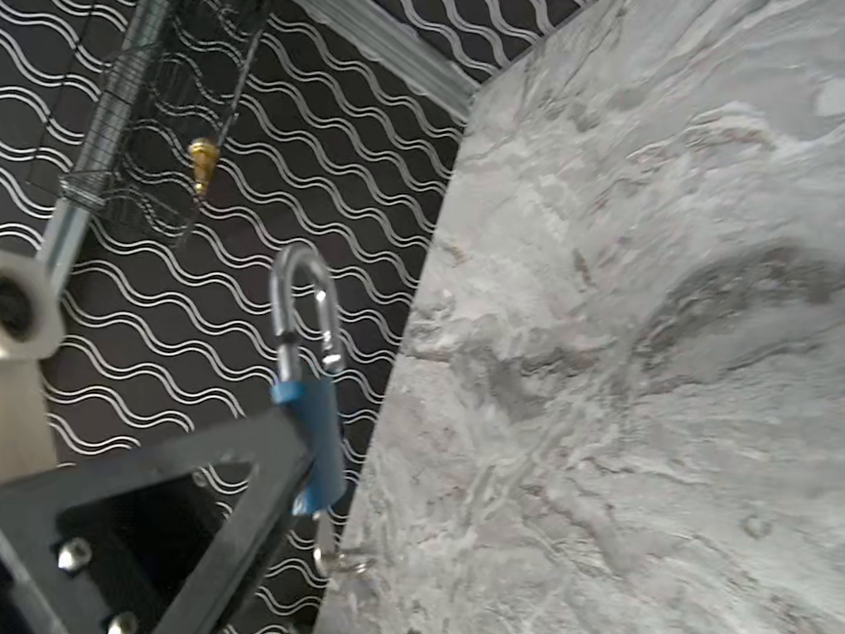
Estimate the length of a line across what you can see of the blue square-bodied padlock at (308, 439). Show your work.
True size ≈ 3.4 cm
Opposite edges: (301, 379), (318, 512)
Size in the image = √((318 - 301)² + (512 - 379)²) = 134 px
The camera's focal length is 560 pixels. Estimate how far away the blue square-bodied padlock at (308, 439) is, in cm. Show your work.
Depth = focal length · true size / size in the image = 560 · 3.4 / 134 = 14.2 cm
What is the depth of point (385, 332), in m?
0.778
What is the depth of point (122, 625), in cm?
13.7
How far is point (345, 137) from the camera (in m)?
0.743
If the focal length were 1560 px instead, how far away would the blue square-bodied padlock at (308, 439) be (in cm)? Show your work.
Depth = focal length · true size / size in the image = 1560 · 3.4 / 134 = 39.6 cm
